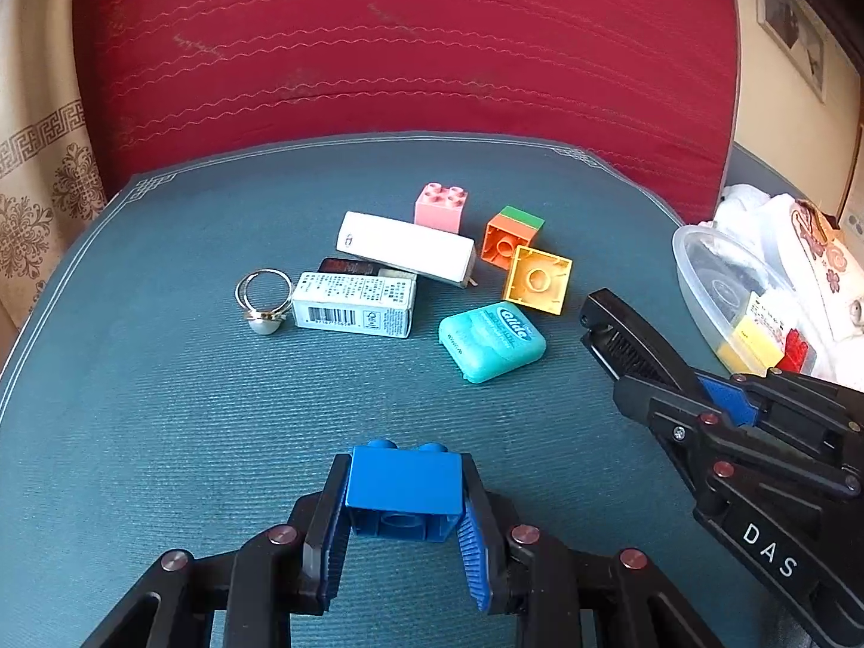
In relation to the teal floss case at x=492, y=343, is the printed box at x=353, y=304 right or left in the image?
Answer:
Left
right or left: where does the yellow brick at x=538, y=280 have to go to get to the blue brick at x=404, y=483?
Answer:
Left
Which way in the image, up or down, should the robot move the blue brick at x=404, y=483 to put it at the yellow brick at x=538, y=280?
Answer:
Up
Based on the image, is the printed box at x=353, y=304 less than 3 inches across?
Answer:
Yes
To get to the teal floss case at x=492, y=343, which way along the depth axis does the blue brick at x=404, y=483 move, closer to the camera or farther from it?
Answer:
Farther
